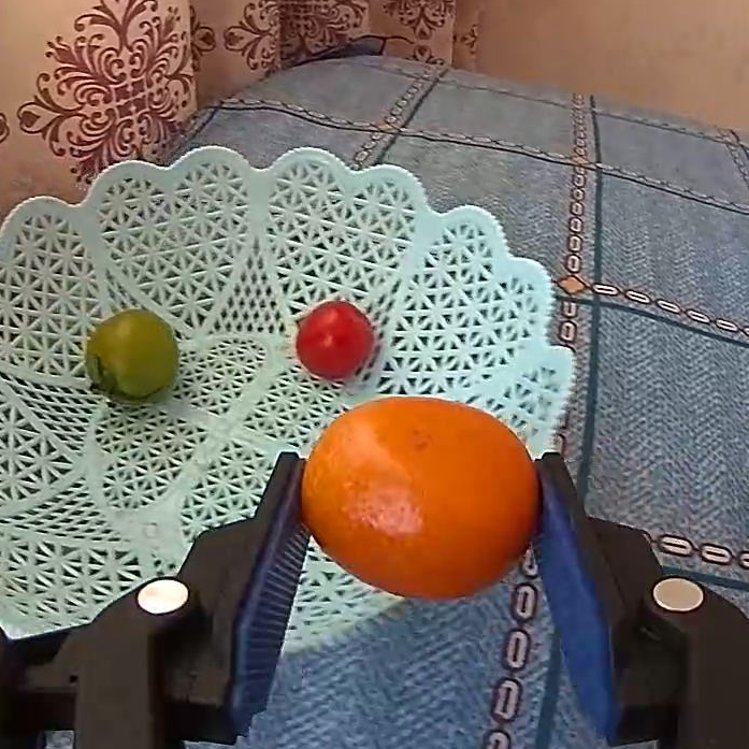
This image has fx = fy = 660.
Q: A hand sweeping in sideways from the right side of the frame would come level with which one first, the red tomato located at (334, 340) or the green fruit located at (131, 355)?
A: The red tomato.
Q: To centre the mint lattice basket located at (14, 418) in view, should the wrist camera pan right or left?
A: Left.
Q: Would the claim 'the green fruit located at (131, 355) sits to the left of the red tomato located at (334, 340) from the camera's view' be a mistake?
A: No.
